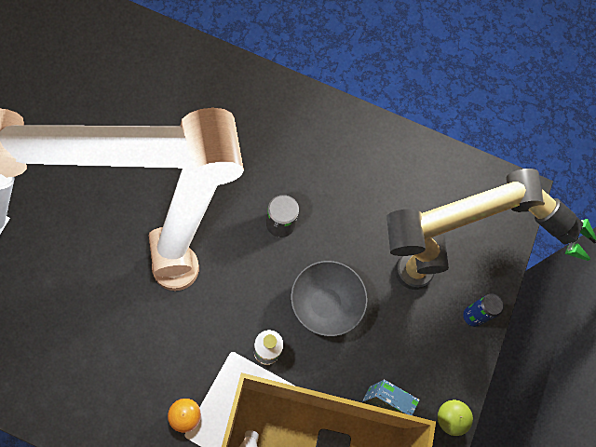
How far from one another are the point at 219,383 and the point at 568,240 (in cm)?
86.8

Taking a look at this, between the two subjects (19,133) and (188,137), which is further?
(19,133)

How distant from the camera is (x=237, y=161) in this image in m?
0.938

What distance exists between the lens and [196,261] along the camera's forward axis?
59.76 inches

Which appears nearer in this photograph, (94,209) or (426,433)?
(426,433)

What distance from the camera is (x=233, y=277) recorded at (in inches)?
60.86

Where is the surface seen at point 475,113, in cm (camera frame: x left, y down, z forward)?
(-77.3, -48.1, 275.3)

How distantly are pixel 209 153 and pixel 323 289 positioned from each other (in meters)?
0.710

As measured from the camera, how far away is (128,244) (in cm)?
155.1

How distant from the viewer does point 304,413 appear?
145.0 cm

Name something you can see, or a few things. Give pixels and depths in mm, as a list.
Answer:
- can [282, 215]: 1494 mm
- bowl [329, 298]: 1546 mm
- bottle [268, 347]: 1353 mm
- box [390, 398]: 1323 mm

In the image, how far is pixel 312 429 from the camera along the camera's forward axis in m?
1.439

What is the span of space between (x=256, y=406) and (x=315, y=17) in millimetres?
1953

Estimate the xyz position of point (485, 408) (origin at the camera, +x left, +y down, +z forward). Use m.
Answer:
(-0.623, 0.614, 2.097)

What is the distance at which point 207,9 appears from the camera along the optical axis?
2.810 m

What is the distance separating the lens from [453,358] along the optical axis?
1.527m

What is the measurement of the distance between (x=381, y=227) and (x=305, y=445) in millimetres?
564

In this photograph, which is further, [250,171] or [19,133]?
[250,171]
